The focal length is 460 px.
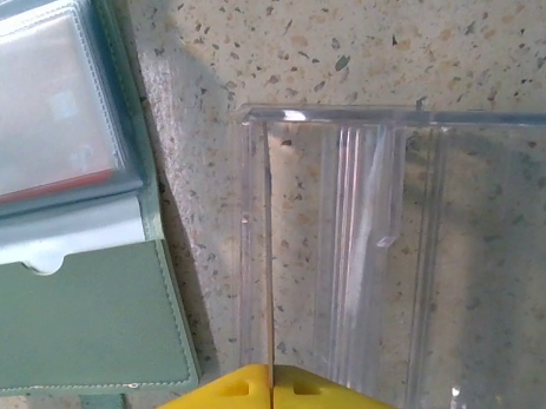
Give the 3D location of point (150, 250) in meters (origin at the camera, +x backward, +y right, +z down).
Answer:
(-0.160, -0.043, 0.016)

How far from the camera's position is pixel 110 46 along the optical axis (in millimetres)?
153

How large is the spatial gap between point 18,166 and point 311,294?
4.45 inches

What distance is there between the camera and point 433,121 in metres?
0.137

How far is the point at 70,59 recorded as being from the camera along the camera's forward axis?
149 mm

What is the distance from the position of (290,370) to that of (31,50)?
134mm

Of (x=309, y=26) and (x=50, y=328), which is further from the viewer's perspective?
(x=50, y=328)

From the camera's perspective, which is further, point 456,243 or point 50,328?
point 50,328

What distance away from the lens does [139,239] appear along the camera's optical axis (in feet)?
0.533

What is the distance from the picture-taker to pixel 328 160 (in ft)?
0.480

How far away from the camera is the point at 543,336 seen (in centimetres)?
14.1

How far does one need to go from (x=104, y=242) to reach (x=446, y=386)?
12.8 centimetres

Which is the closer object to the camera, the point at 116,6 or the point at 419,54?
the point at 419,54

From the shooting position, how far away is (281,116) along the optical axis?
0.148 m

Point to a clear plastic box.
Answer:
[418, 284]

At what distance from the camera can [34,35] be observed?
0.150 meters

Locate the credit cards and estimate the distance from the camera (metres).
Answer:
[28,125], 0.158 metres

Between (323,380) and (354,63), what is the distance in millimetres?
95

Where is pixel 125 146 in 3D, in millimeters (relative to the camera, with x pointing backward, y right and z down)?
(-153, -49, -19)
